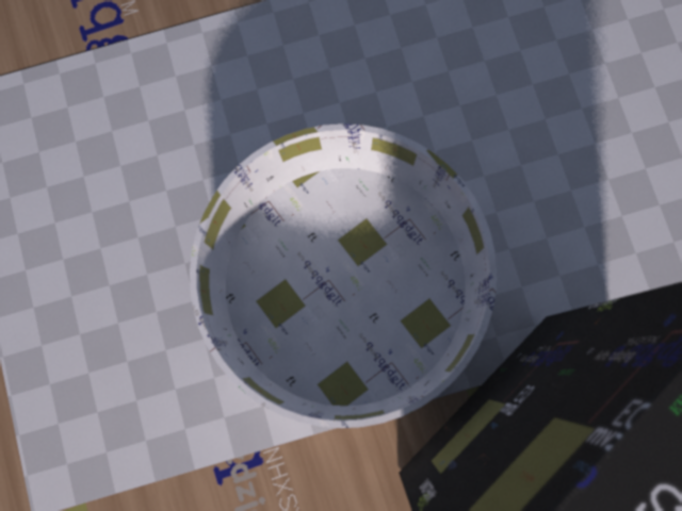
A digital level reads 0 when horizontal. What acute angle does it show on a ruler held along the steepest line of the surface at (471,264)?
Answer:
84 deg
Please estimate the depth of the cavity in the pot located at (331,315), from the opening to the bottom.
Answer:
5.3 cm
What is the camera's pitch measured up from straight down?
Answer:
9 deg
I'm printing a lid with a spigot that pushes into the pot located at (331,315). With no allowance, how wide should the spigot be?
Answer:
14.1 cm
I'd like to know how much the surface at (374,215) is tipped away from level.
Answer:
0 deg
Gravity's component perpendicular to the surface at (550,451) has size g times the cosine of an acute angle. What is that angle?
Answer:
90 deg
